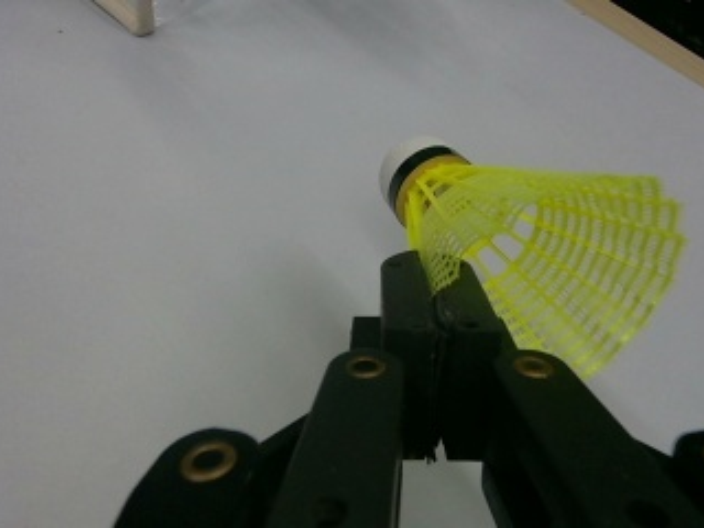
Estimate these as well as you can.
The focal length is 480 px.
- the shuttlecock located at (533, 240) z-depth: 5.0 in
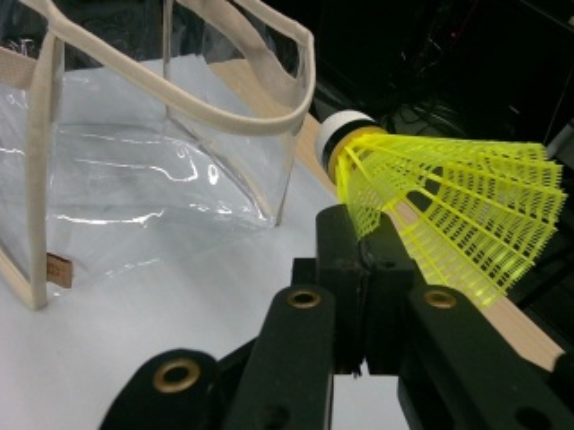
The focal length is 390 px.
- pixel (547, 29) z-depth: 30.9 in
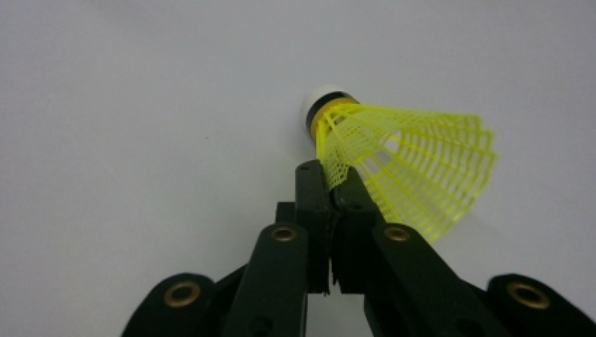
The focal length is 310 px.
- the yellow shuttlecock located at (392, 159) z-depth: 5.3 in
